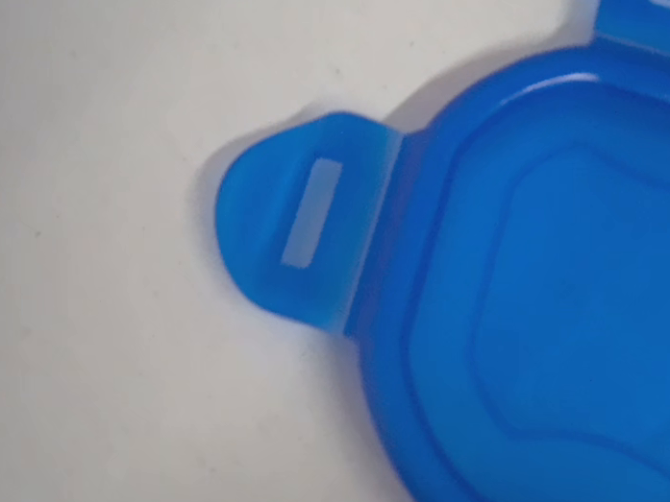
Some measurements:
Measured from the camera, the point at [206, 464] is 10.3 cm away.
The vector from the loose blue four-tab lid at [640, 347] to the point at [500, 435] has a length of 2.6 cm.
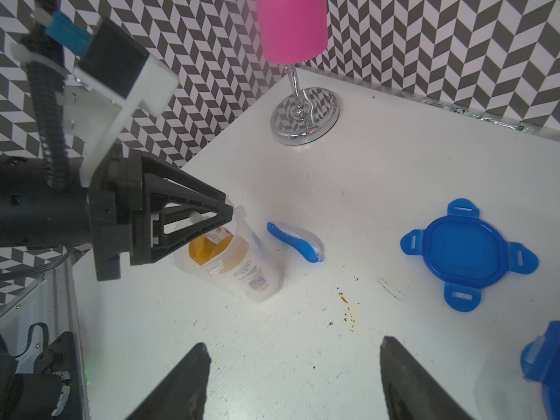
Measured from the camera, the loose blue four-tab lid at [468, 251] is 27.0 cm away.
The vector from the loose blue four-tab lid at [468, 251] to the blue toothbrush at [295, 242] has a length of 20.7 cm.
